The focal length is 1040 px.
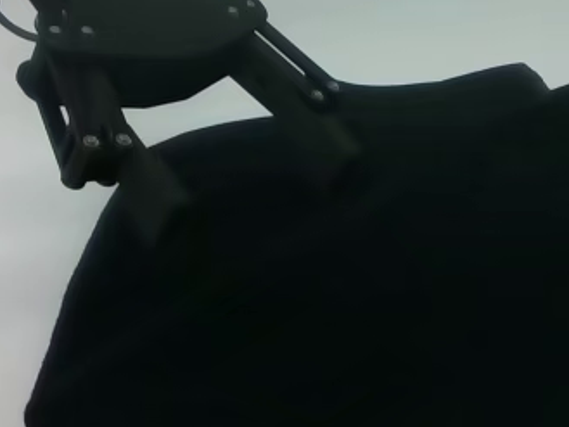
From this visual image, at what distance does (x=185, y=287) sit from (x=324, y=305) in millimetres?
55

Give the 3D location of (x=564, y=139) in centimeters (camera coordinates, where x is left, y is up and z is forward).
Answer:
(-13.3, 3.5, 49.0)

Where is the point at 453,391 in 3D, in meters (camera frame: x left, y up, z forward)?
(-0.056, -0.059, 0.352)

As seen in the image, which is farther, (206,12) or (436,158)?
(436,158)

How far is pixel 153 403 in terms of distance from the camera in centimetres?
35.3

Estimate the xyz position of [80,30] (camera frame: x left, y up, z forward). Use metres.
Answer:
(0.064, 0.057, 0.328)

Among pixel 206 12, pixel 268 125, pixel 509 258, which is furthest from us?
pixel 268 125

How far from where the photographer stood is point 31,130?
0.537 metres

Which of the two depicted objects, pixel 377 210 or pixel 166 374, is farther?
pixel 377 210

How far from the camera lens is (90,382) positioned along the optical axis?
0.363 m

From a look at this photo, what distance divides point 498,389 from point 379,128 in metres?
0.188

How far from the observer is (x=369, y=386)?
0.356m

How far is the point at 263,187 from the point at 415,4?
10.30 inches

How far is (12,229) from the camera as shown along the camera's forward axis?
1.498 ft

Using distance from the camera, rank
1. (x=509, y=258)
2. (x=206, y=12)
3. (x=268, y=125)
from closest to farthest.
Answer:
(x=206, y=12)
(x=509, y=258)
(x=268, y=125)

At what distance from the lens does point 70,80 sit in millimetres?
328

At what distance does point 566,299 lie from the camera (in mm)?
393

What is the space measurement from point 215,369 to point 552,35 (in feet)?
1.154

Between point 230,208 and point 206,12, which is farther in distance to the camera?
point 230,208

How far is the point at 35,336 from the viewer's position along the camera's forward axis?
394mm

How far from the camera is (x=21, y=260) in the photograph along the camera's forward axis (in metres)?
0.435

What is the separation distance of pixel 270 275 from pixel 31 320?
0.091 metres

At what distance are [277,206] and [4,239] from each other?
0.379 feet
